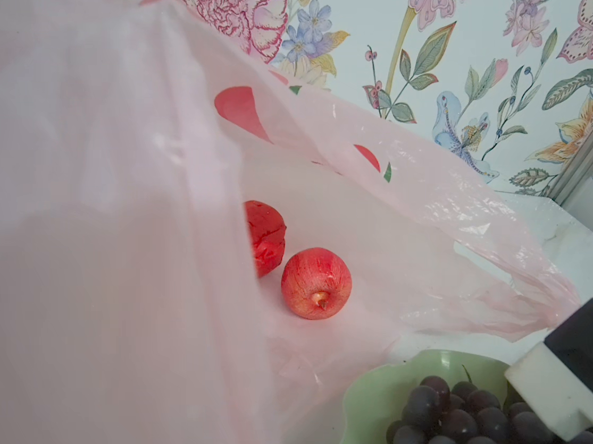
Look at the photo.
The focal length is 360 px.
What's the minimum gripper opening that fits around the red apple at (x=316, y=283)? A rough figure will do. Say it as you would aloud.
Six centimetres
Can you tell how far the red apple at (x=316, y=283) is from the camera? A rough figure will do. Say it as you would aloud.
Thirty centimetres
